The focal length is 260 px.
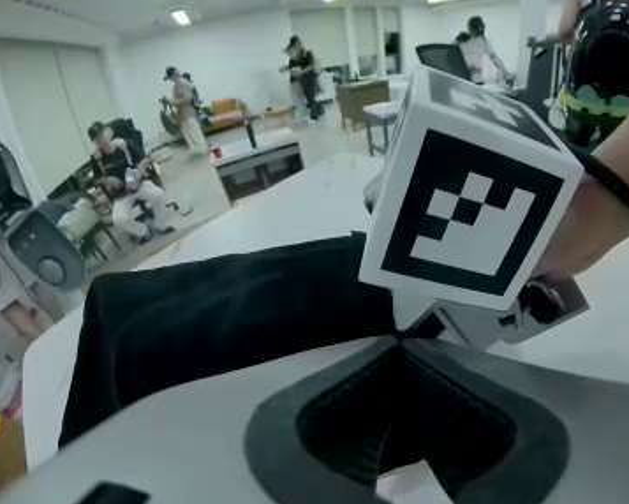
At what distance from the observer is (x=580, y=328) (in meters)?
0.160

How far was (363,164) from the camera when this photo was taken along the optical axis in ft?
1.682

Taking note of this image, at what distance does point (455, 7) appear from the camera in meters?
3.885

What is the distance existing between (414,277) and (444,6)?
7.271 metres

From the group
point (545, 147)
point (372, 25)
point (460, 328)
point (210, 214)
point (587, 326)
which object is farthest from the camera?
point (372, 25)

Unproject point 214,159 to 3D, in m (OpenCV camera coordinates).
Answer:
(-0.683, -0.582, 1.725)

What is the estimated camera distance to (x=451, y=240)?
8.1cm

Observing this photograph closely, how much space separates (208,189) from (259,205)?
10.635 ft

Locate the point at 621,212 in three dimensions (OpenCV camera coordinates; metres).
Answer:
(0.135, -0.012, 0.068)

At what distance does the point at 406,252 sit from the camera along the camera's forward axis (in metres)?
0.088

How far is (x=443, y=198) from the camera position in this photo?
7.6 centimetres

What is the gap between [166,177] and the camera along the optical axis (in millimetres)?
4181

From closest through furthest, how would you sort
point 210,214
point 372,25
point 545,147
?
point 545,147 → point 210,214 → point 372,25

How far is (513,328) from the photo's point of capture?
4.25 inches

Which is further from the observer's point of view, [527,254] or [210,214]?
[210,214]

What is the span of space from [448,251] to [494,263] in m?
0.018

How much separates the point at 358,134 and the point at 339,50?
10.654ft

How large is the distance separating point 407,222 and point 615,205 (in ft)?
0.333

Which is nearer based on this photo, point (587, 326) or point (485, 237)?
point (485, 237)

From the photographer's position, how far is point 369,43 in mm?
4956

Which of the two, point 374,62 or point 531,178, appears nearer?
point 531,178

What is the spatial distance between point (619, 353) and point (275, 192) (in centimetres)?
53.1

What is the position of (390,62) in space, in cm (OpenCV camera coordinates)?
(154.9, -442.4, 507.5)
